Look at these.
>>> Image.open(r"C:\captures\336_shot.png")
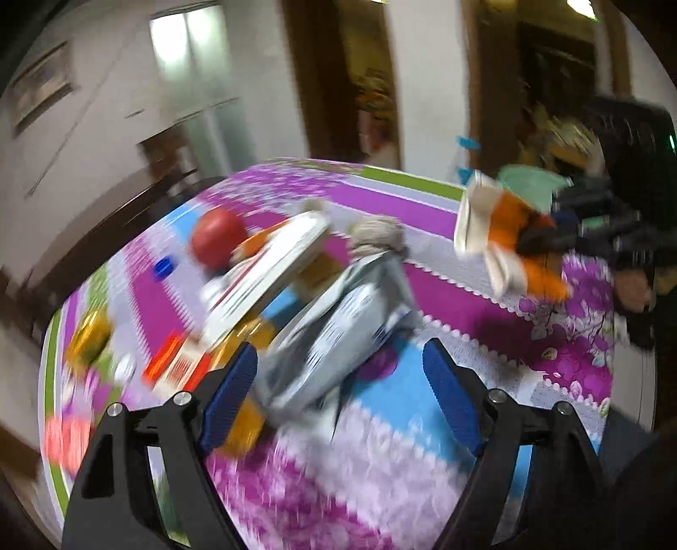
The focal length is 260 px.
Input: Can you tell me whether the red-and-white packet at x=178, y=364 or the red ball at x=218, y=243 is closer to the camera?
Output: the red-and-white packet
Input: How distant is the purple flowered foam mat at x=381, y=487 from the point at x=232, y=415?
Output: 3.8 inches
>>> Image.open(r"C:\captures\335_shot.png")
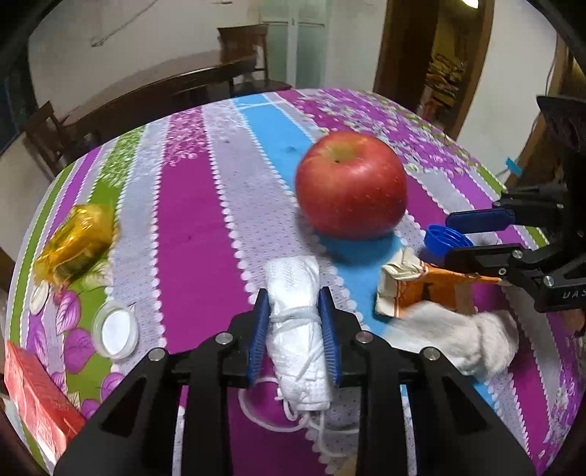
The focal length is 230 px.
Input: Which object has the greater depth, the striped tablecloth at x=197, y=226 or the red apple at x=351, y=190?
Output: the striped tablecloth
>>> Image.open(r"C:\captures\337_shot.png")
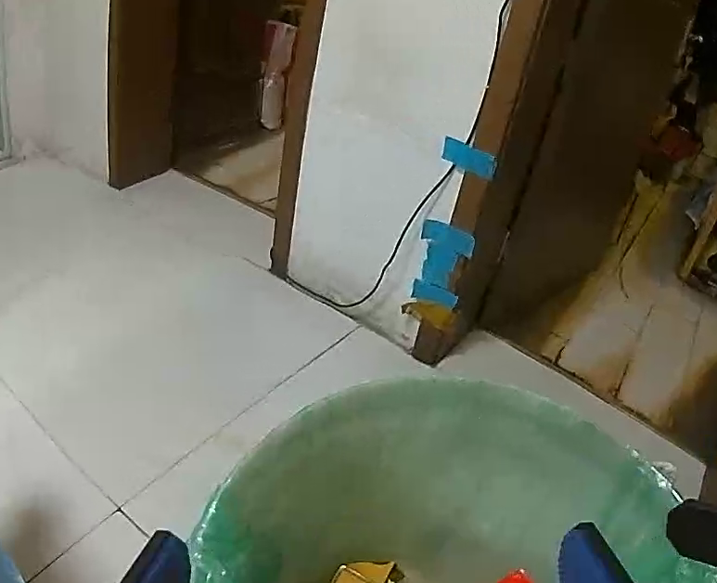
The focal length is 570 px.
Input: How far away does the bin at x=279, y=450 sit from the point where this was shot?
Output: 9.8 inches
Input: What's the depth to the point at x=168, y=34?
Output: 70.4 inches
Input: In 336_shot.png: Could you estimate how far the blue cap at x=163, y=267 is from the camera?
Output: 11.9 inches
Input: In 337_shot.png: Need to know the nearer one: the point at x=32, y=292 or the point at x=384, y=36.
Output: the point at x=384, y=36
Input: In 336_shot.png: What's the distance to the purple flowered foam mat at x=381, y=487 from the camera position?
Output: 4.4 inches
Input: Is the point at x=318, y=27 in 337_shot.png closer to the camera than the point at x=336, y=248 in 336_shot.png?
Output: no
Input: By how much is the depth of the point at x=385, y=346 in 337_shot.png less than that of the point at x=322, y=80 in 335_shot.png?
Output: 15.0 inches
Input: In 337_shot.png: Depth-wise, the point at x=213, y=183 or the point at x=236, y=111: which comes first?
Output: the point at x=213, y=183
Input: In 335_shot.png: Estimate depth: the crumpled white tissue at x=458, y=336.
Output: 3.2 inches
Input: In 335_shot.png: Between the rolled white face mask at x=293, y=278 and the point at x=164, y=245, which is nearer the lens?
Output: the rolled white face mask at x=293, y=278
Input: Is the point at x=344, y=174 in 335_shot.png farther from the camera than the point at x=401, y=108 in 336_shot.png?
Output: no
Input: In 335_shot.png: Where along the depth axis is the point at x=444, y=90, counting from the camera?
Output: 71.0 inches
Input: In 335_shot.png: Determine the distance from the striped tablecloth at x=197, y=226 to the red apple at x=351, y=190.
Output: 4.3 inches
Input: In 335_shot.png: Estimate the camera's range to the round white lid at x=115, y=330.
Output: 4.0 inches
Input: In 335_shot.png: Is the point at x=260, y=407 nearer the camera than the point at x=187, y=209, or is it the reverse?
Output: the point at x=260, y=407
